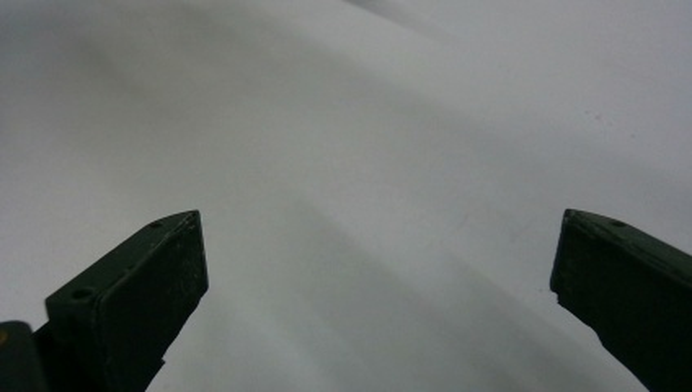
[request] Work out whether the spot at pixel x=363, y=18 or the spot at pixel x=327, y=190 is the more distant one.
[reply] spot at pixel x=363, y=18
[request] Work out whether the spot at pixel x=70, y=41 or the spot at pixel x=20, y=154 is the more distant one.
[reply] spot at pixel x=70, y=41
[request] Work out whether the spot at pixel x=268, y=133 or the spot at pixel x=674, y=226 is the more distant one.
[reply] spot at pixel x=268, y=133
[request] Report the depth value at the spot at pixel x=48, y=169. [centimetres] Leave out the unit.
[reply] 18
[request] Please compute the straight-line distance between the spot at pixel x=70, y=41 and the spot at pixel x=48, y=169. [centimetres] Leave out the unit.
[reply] 11
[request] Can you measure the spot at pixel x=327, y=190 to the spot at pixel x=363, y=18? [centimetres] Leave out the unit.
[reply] 12
